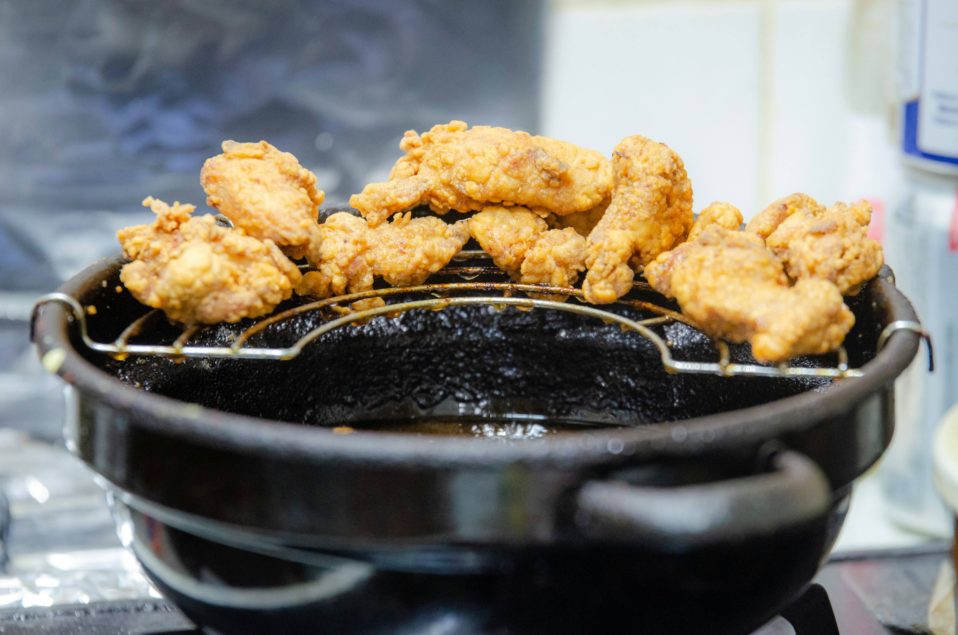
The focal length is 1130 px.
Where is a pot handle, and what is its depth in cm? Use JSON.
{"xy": [706, 508], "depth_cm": 25.5}
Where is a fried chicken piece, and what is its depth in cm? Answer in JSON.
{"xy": [488, 173], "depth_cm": 39.0}
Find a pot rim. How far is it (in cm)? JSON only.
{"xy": [469, 447], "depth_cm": 26.8}
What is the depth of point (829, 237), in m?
0.354
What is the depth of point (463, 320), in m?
0.444
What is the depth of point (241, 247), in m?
0.352
